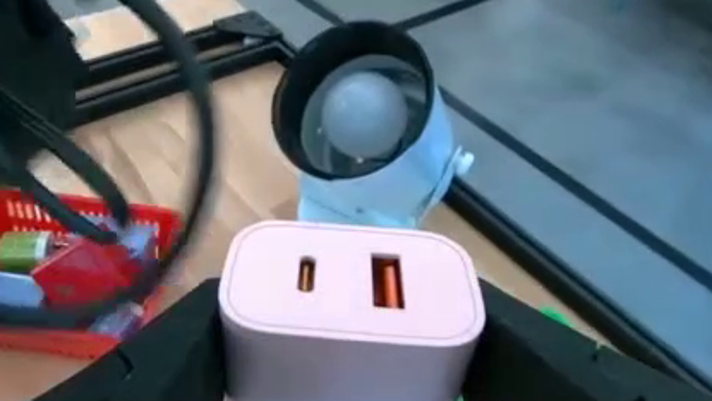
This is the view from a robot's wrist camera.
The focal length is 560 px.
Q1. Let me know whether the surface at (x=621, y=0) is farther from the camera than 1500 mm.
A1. yes

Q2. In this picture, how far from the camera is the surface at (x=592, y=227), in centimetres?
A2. I'd estimate 184.7 cm.

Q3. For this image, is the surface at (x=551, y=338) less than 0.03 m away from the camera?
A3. no

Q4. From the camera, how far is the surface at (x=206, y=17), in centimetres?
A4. 69.0 cm, roughly.

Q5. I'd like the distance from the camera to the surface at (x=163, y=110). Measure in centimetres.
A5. The surface at (x=163, y=110) sits about 55.9 cm away.

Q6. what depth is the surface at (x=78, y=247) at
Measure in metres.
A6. Approximately 0.355 m.

